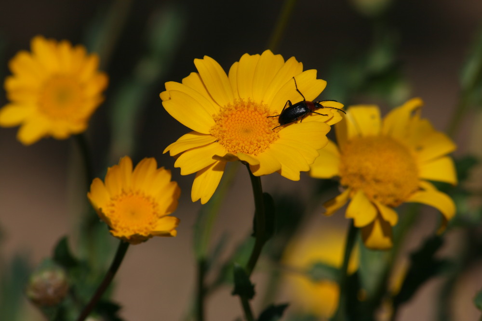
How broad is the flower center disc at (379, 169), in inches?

0.7 inches.

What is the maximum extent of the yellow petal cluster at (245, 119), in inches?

1.4 inches.

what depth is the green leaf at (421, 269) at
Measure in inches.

7.5 inches.

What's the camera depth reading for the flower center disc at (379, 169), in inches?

6.7 inches.

